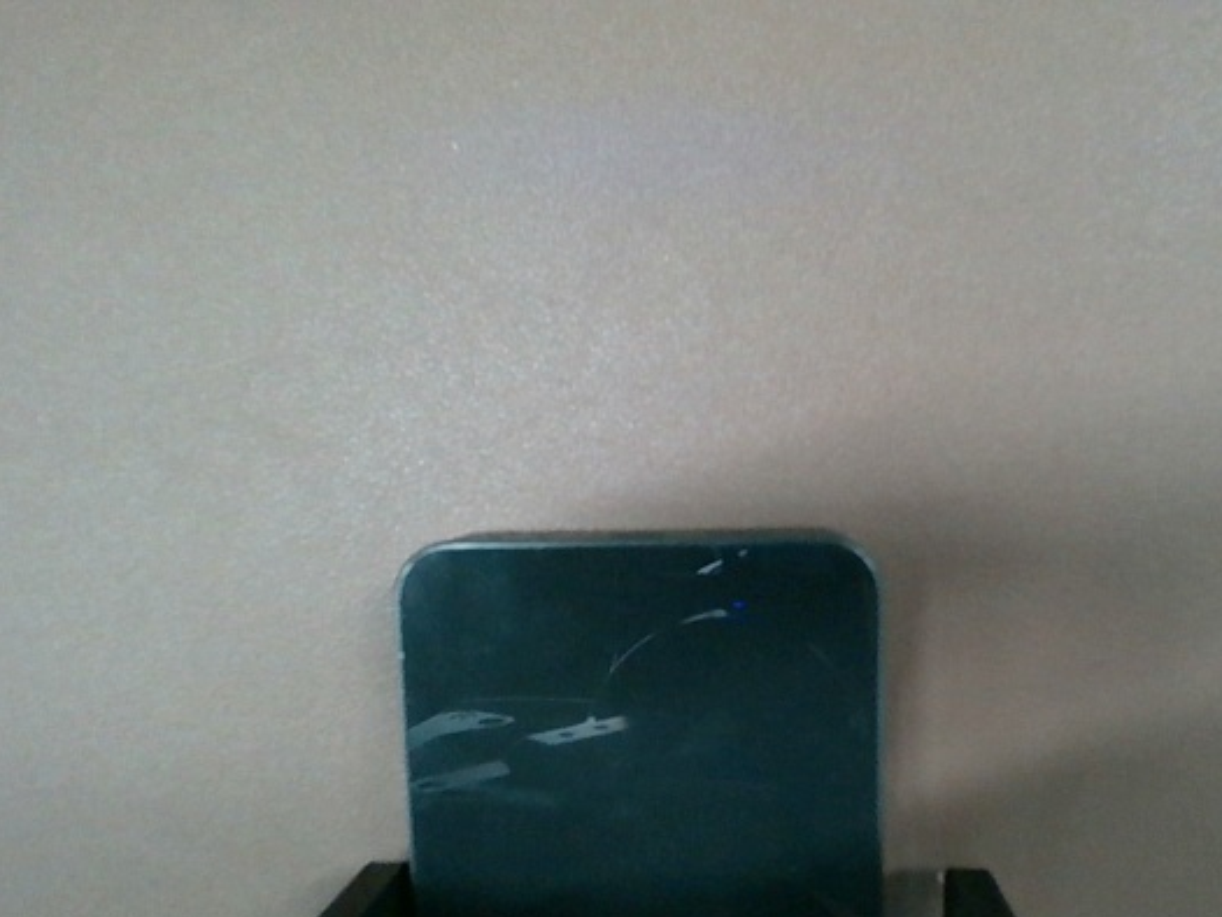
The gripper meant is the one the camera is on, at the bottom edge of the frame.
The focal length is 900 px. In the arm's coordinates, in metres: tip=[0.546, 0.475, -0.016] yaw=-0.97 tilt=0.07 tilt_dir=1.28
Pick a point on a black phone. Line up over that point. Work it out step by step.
Black phone: at (645, 801)
Going straight down, the gripper lands at: (686, 890)
Gap right in the image ≈ -0.003 m
Gap up in the image ≈ 0.025 m
Image right, in the arm's axes = (cos(yaw), sin(yaw)) = (cos(-0.97), sin(-0.97)) = (0.565, -0.825)
Image up, in the arm's axes = (-sin(yaw), cos(yaw)) = (0.825, 0.565)
Move = gap right × image right + gap up × image up = -0.003 × (0.565, -0.825) + 0.025 × (0.825, 0.565) = (0.019, 0.017) m
Target = tip + move = (0.546, 0.475) + (0.019, 0.017) = (0.565, 0.492) m
Length of the move = √(0.019² + 0.017²) = 0.025 m
Lined up before moving (within 0.02 m)? 0.025 ≥ 0.02, so no
